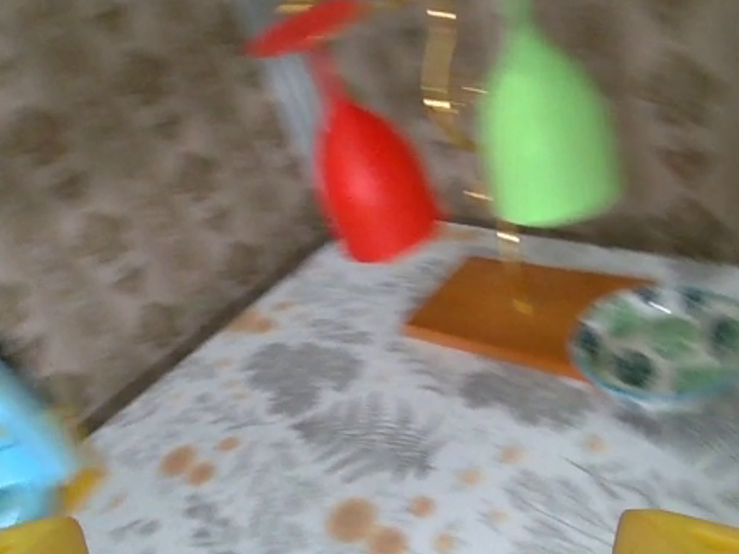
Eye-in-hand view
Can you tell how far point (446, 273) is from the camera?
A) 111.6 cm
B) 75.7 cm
B) 75.7 cm
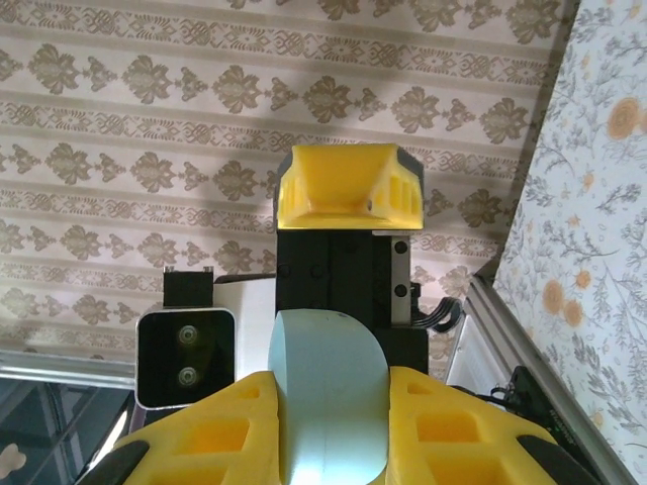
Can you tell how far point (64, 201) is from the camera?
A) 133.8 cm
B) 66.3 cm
B) 66.3 cm
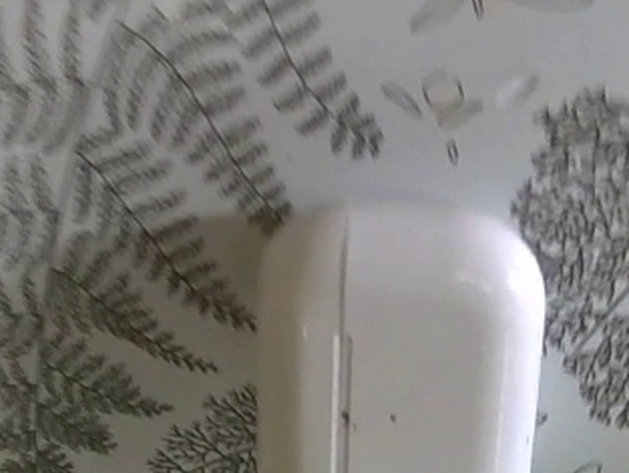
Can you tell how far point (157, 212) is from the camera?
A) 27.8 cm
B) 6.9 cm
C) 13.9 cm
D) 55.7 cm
C) 13.9 cm
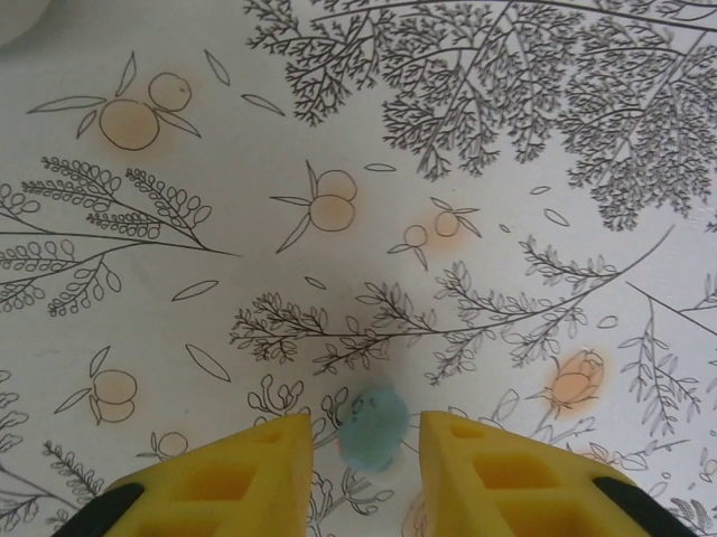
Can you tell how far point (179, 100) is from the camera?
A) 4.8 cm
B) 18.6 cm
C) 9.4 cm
C) 9.4 cm
